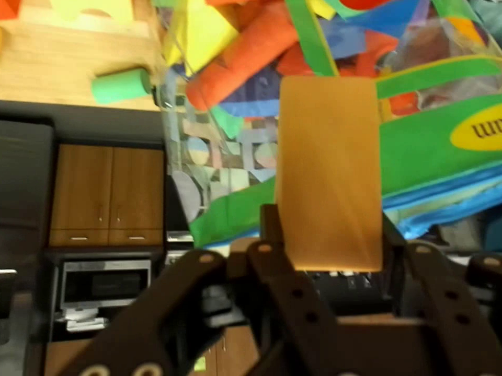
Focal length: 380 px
The orange block has a width of 40 mm.
Taking its longest dimension, the orange block measures about 76 mm.
